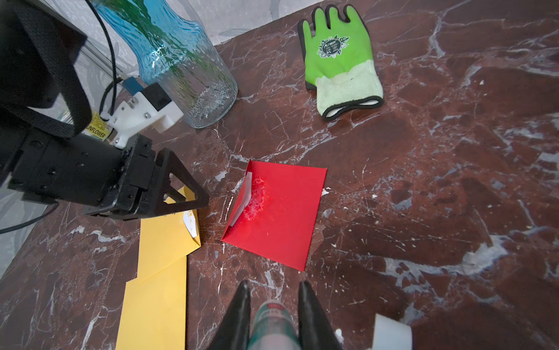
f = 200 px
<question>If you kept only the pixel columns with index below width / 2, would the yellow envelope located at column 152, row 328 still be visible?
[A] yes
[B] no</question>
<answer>[A] yes</answer>
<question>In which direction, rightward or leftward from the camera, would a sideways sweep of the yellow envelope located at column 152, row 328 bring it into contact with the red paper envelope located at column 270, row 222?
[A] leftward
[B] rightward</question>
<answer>[B] rightward</answer>
